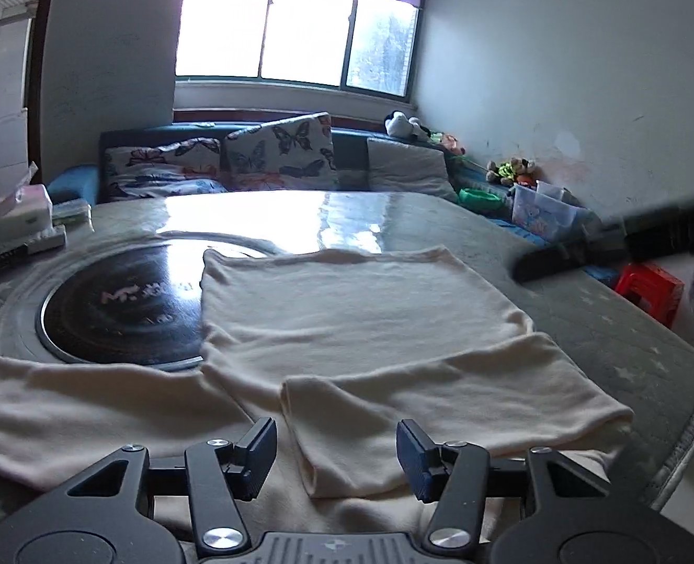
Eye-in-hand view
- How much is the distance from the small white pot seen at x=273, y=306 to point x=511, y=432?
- Not found
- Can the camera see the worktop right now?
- Yes
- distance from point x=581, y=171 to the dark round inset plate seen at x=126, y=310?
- 2.447 m
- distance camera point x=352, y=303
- 0.334 m
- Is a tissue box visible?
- Yes
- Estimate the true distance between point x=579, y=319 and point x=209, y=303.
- 0.392 m
